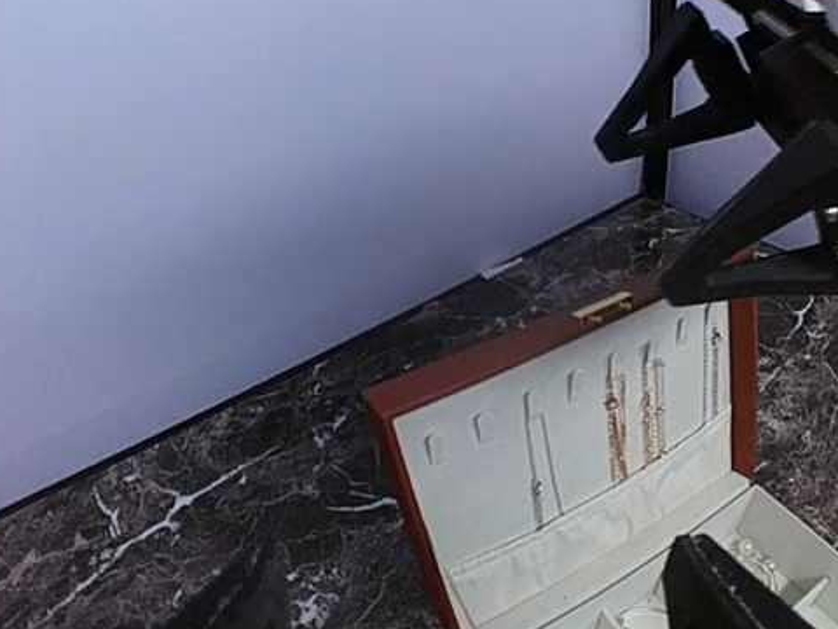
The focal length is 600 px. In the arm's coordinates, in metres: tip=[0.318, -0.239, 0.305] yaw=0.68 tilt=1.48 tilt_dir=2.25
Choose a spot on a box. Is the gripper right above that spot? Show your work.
Box: pixel (556, 451)
Going straight down, the gripper lands: below the picture
Offset right in the picture: about 0.036 m
Offset up in the picture: about 0.157 m
Picture right, in the arm's axes = (cos(yaw), sin(yaw)) = (cos(0.68), sin(0.68)) = (0.778, 0.629)
Picture up, in the arm's axes = (-sin(yaw), cos(yaw)) = (-0.629, 0.778)
Move = offset right * picture right + offset up * picture up = 0.036 * (0.778, 0.629) + 0.157 * (-0.629, 0.778) = (-0.071, 0.145) m
Target = tip + move = (0.318, -0.239) + (-0.071, 0.145) = (0.247, -0.094) m
Length of the move = sqrt((-0.071)^2 + 0.145^2) = 0.161 m
Lined up (within 0.02 m)? 0.161 >= 0.02, so no
